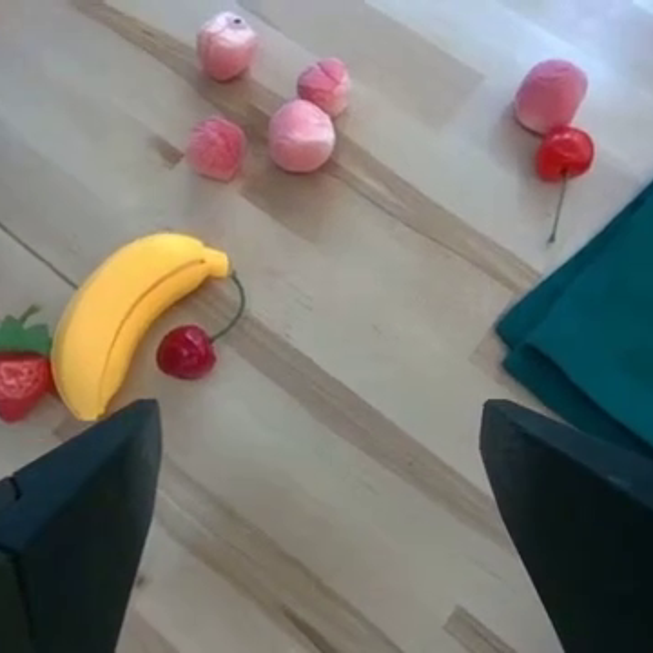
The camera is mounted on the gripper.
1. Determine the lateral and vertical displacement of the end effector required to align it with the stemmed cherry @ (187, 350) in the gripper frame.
left by 5.3 centimeters, down by 4.5 centimeters
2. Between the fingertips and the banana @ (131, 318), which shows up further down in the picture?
the fingertips
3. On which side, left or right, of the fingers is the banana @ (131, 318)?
left
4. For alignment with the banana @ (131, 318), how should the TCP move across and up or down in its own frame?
left by 7.6 centimeters, down by 3.1 centimeters
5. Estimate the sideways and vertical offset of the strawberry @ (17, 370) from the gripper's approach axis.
left by 12.4 centimeters, down by 5.0 centimeters
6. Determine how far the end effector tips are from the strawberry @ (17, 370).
roughly 18.6 centimeters
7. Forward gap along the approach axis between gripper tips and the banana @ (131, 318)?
roughly 14.2 centimeters
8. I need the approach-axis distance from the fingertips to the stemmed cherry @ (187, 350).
roughly 14.1 centimeters
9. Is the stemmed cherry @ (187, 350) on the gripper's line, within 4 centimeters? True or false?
false
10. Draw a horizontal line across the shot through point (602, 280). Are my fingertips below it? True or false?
true
